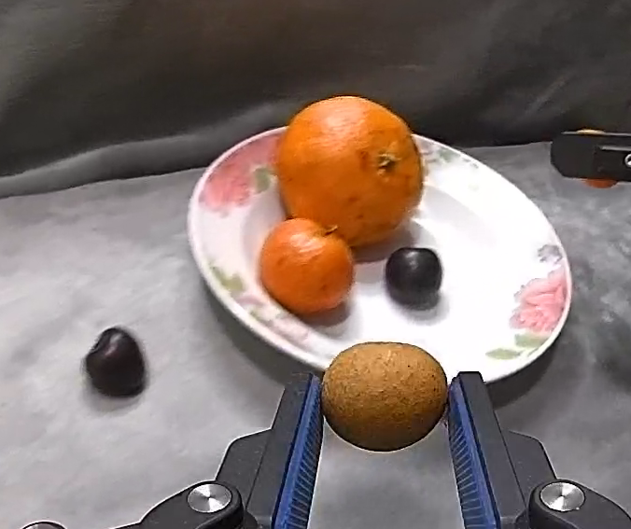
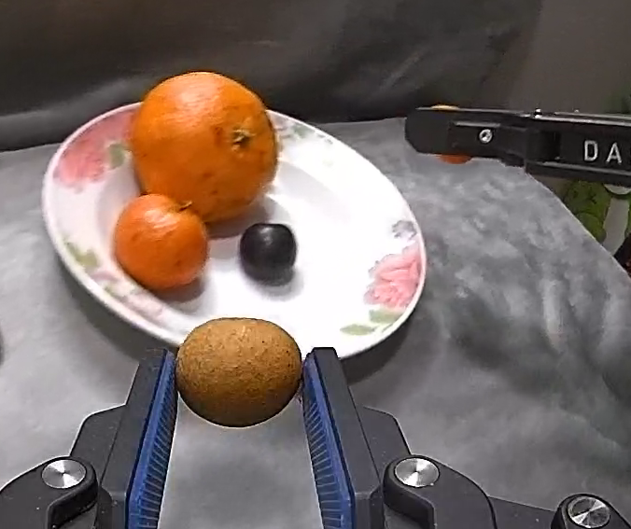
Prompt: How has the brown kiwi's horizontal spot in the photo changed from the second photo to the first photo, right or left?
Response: Right

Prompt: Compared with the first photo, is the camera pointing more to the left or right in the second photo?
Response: Right

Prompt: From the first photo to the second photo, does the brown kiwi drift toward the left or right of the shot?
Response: Left

